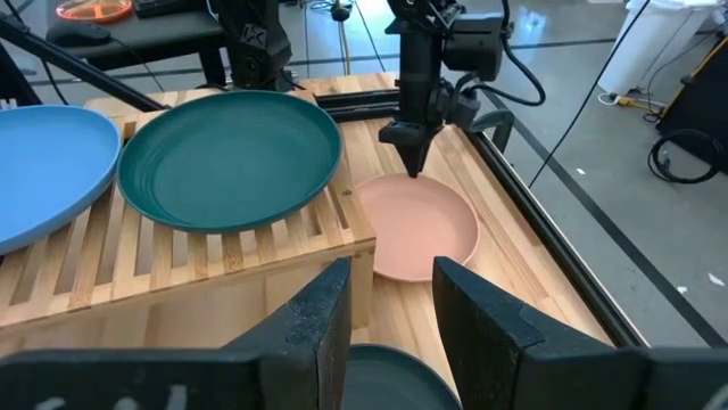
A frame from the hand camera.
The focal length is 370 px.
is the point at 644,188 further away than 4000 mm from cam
No.
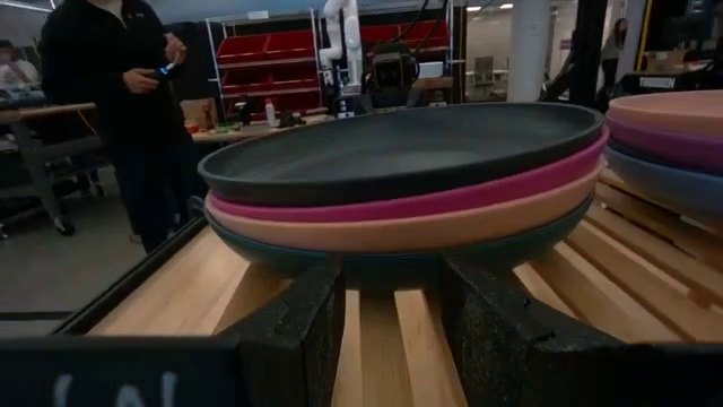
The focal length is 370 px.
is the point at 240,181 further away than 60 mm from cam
Yes.
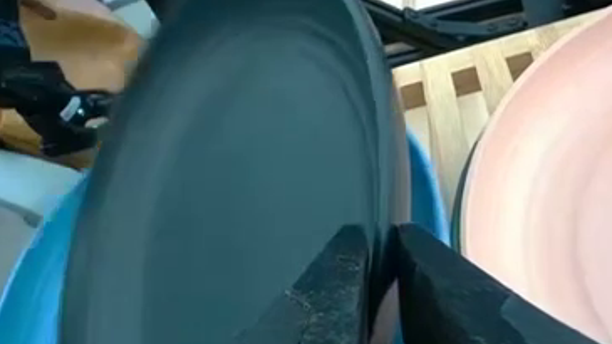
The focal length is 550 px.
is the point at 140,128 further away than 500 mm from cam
No.
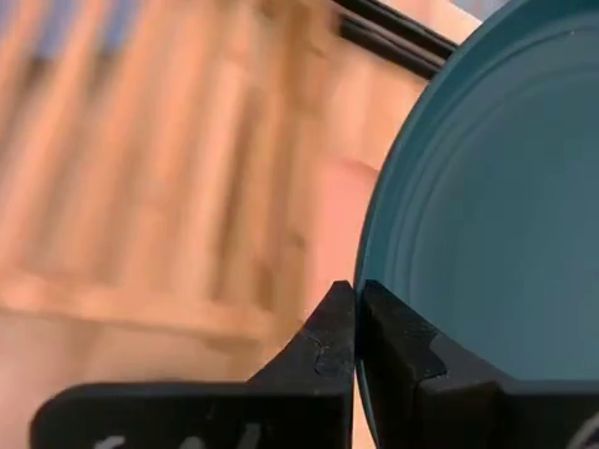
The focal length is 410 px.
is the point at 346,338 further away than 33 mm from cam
Yes.
